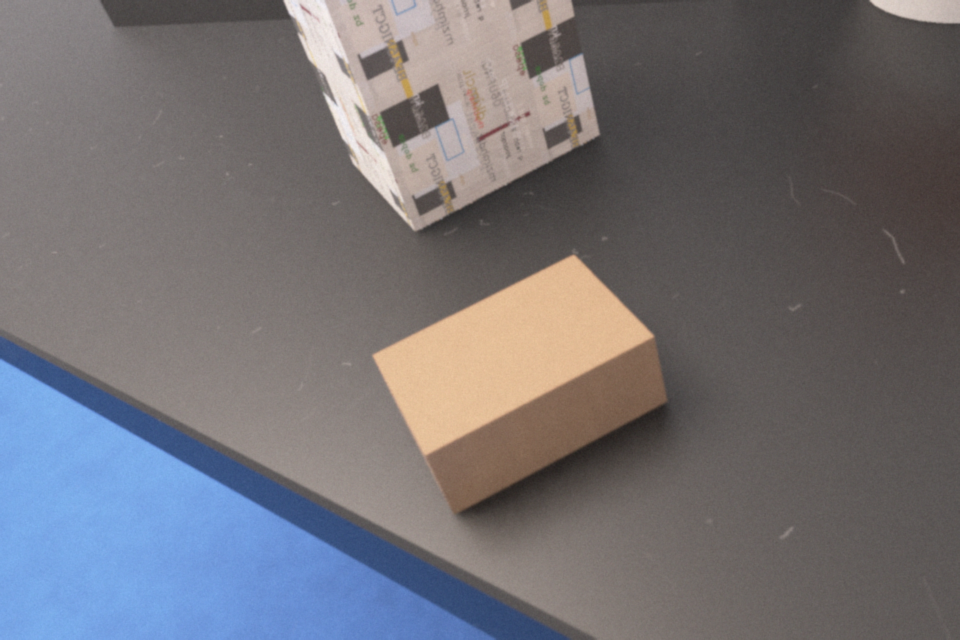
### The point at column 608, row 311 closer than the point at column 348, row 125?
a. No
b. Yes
b

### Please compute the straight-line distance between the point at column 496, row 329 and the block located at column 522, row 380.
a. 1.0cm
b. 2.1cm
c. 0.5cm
b

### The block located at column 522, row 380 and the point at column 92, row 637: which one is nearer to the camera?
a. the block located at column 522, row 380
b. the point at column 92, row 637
a

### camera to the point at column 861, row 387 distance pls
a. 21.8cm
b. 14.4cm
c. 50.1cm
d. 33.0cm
a

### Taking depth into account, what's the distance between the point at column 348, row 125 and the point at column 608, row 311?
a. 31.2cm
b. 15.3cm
b

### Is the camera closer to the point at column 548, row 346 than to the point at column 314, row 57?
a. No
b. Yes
b

